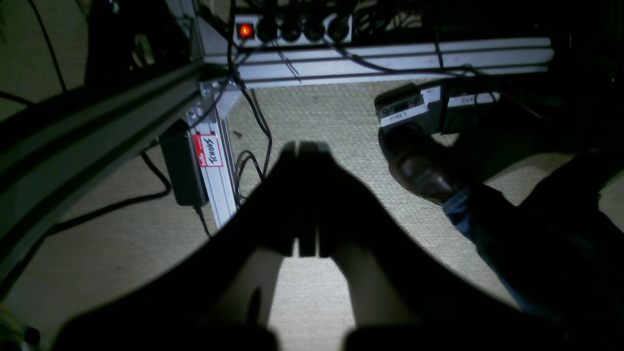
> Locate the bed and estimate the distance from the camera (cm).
not in the image
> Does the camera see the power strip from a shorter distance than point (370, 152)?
yes
